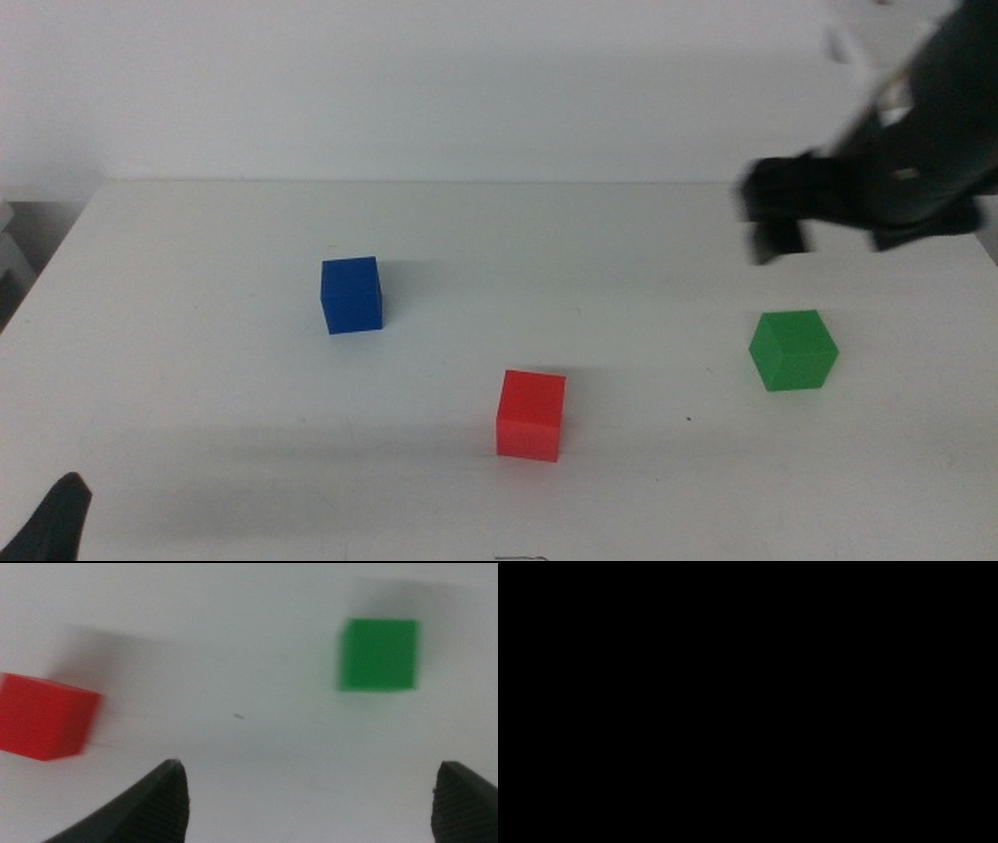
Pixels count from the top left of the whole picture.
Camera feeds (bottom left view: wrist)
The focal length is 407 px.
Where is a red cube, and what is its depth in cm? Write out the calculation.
Pixel: (45, 716)
Opposite edges: (33, 759), (53, 681)
Span in pixels = sqrt((53 - 33)^2 + (759 - 681)^2) = 81 px
True span ≈ 5.2 cm
Depth = focal length * true span / span in pixels = 407 * 5.2 / 81 = 26.1 cm
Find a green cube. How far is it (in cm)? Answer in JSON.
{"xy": [379, 653], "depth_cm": 29.4}
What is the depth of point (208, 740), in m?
0.33
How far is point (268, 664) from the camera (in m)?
0.34
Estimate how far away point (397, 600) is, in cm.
34.3
